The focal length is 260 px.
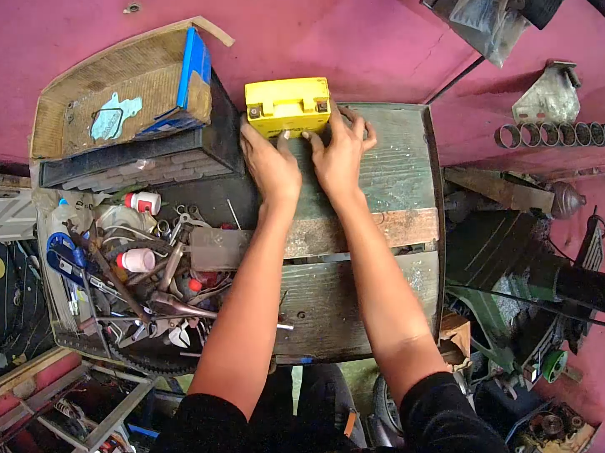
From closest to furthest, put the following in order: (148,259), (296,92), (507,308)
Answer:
(296,92) → (148,259) → (507,308)

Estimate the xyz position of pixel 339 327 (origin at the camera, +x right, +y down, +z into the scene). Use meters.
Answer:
(0.075, 0.198, 0.474)

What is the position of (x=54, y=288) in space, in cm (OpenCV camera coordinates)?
(-65.9, 16.6, 42.7)

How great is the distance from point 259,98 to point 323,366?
64.9 centimetres

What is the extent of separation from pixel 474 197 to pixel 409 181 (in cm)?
85.5

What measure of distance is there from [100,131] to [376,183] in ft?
1.49

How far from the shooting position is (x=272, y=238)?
0.36 m

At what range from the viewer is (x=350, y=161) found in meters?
0.38

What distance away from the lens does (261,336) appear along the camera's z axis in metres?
0.31

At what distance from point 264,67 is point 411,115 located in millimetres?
305

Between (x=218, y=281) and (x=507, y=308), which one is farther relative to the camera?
(x=507, y=308)

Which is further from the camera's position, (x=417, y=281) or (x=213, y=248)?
(x=417, y=281)

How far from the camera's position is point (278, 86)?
1.050ft

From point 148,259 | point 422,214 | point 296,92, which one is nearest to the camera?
point 296,92

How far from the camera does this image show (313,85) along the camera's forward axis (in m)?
0.32

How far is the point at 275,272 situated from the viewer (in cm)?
35.6

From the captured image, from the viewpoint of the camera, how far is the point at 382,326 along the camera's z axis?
0.32 meters

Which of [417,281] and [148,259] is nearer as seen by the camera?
[148,259]

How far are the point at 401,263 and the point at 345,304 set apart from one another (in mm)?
134

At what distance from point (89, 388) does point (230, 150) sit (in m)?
1.59

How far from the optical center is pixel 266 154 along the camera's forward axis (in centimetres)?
36.7

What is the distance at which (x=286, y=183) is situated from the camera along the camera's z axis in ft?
1.22

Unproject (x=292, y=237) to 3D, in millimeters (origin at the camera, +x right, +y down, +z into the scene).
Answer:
(-19, 20, 464)
